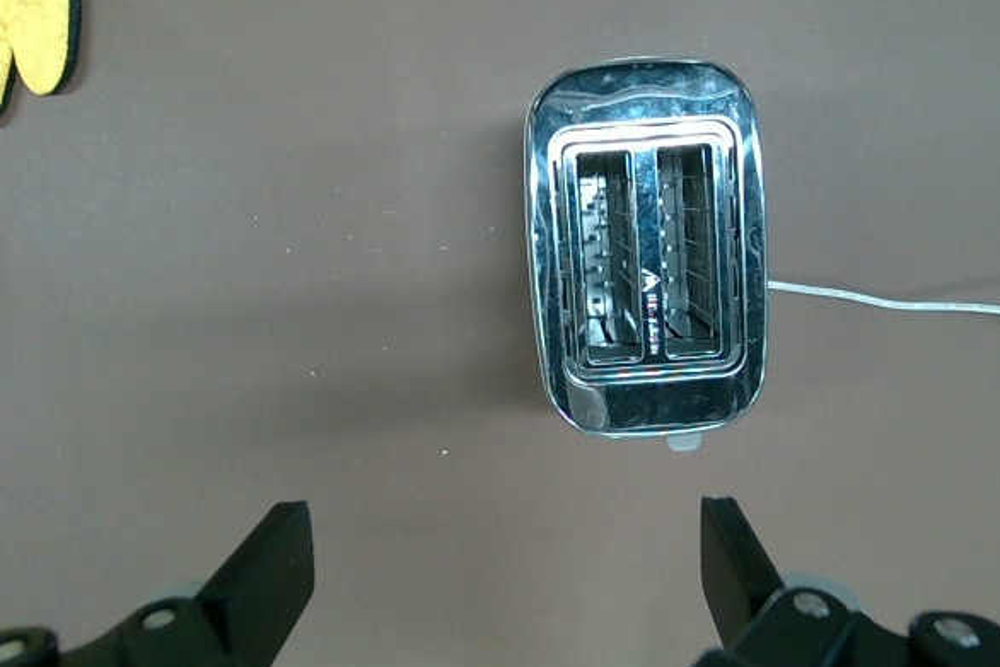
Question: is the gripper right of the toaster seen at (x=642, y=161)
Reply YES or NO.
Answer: NO

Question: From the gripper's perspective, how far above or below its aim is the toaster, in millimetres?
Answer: up 99mm

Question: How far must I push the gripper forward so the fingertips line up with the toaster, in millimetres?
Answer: about 273mm

